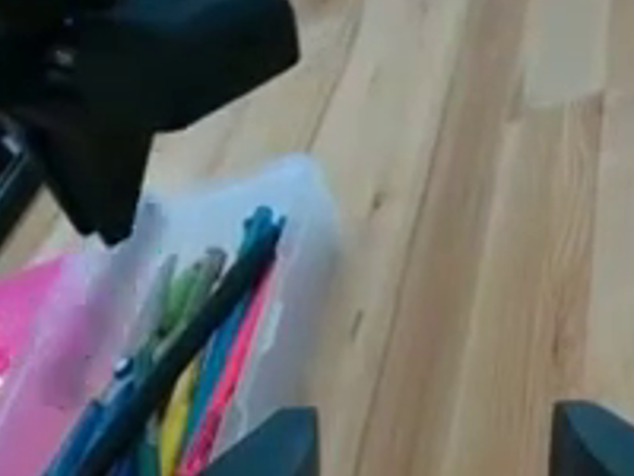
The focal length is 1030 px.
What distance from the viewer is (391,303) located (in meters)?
0.391

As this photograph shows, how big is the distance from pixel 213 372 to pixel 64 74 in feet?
0.403

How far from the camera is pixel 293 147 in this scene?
541mm

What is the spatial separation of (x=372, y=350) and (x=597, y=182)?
103mm

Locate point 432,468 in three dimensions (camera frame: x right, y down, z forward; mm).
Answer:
(36, 71, 314)

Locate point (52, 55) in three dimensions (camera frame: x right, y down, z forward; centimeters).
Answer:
(-8.2, -5.6, 32.4)

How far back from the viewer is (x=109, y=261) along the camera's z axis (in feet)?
1.599

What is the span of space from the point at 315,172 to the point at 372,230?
3.4 centimetres

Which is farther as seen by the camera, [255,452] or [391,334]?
[391,334]

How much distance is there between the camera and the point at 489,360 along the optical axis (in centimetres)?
33.7

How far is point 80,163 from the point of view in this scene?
36.2 centimetres

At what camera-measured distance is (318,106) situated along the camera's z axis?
1.843 ft

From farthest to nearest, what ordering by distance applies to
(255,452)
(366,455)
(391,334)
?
1. (391,334)
2. (366,455)
3. (255,452)

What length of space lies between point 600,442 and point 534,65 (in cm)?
39.3

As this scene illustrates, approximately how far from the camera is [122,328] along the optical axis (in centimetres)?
46.2

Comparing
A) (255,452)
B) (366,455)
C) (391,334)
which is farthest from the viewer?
(391,334)

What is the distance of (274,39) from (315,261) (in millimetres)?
124

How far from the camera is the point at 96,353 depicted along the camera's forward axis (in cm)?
45.4

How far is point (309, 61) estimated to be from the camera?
2.020 feet

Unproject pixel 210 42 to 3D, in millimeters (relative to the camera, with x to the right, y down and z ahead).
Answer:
(-30, -55, 292)

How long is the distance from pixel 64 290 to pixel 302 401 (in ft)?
0.478

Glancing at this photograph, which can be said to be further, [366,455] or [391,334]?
[391,334]
